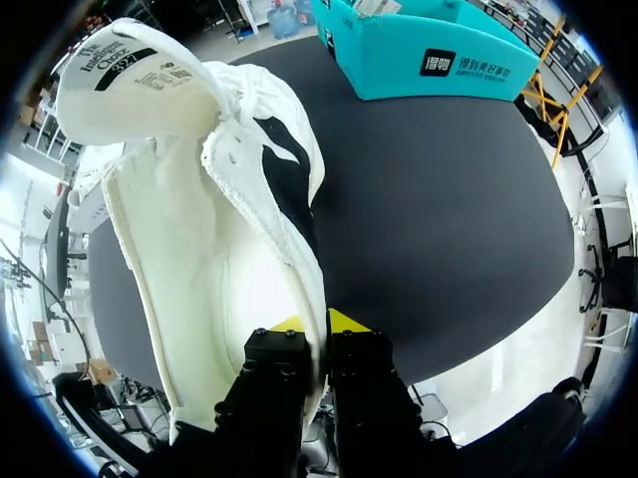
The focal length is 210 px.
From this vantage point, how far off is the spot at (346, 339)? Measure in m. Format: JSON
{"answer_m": 0.080}
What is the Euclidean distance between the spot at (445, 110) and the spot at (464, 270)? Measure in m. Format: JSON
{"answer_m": 0.261}
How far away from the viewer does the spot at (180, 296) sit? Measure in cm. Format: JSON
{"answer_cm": 14.6}
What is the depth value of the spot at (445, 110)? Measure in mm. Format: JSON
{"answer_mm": 264}
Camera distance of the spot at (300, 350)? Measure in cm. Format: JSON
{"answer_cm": 7.2}
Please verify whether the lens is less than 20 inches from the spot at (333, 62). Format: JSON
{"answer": true}
